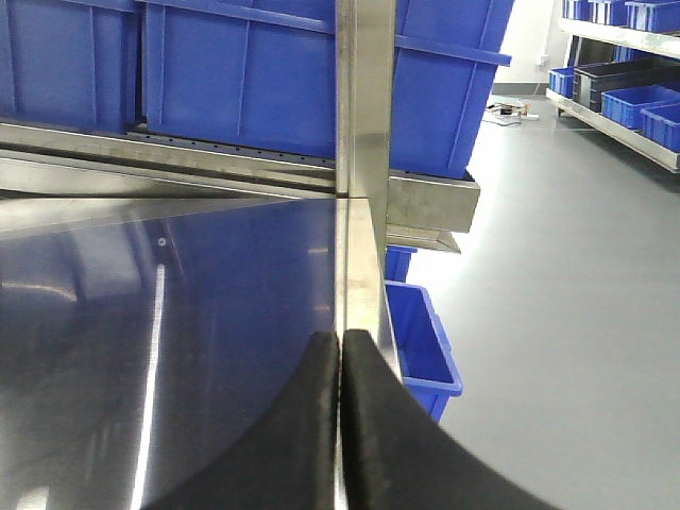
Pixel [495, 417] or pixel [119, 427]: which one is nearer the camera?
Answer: pixel [119, 427]
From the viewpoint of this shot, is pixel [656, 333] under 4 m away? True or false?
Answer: True
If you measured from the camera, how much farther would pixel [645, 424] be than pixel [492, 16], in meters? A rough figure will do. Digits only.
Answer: 0.7
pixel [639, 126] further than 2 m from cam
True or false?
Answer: True
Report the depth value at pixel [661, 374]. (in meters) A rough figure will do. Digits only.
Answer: 1.5
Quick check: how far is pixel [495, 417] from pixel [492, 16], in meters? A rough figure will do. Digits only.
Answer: 1.0
